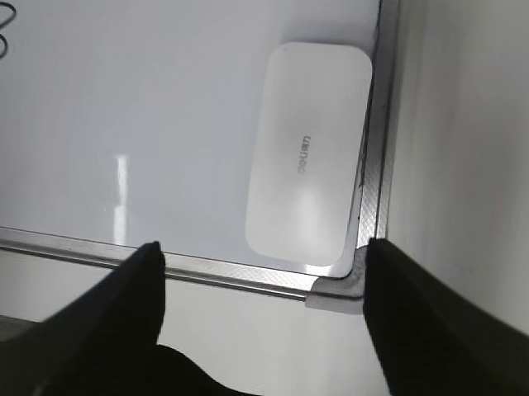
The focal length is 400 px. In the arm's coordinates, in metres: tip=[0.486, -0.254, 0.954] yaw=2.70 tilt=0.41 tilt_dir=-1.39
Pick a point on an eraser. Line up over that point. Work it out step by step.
Eraser: pixel (307, 159)
Going straight down, the gripper lands at: (311, 204)
Gap right in the picture ≈ -0.002 m
Gap up in the picture ≈ 0.027 m
Picture right, in the arm's axes = (cos(yaw), sin(yaw)) = (cos(2.70), sin(2.70)) = (-0.904, 0.427)
Picture up, in the arm's axes = (-sin(yaw), cos(yaw)) = (-0.427, -0.904)
Move = gap right * picture right + gap up * picture up = -0.002 * (-0.904, 0.427) + 0.027 * (-0.427, -0.904) = (-0.010, -0.025) m
Goal = tip + move = (0.486, -0.254) + (-0.010, -0.025) = (0.476, -0.279) m
Distance to move = sqrt((-0.010)^2 + (-0.025)^2) = 0.027 m
Lined up before moving (within 0.02 m)? 0.027 >= 0.02, so no
